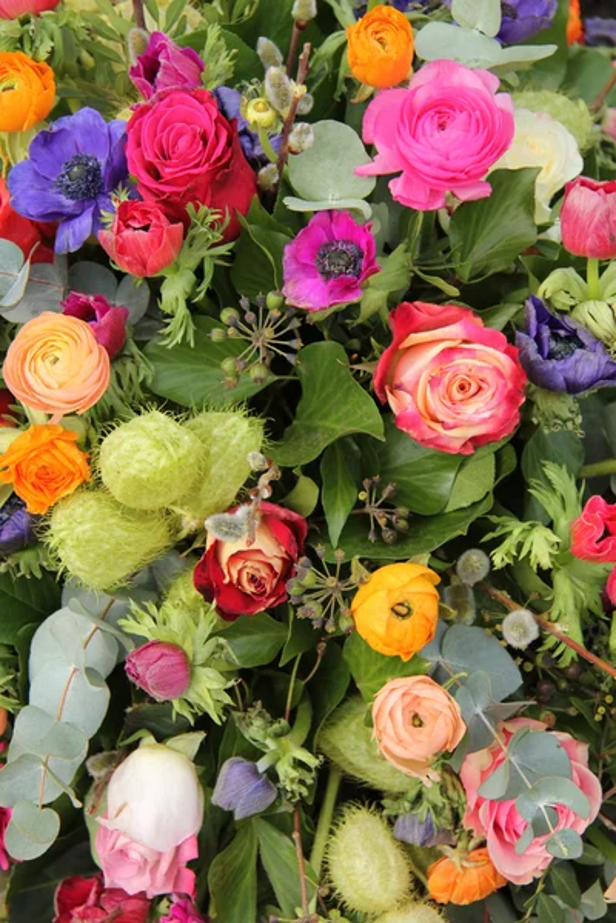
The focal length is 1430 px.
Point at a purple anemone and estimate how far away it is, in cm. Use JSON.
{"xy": [71, 176], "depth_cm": 63.3}
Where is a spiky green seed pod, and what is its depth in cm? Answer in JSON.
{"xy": [103, 539], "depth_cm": 59.6}
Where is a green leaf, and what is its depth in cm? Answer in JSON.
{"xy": [325, 406], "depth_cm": 63.2}
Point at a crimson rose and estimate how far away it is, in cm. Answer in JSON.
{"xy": [190, 156], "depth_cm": 60.3}
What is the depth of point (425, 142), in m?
0.60
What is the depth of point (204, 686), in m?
0.60
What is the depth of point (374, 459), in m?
0.65
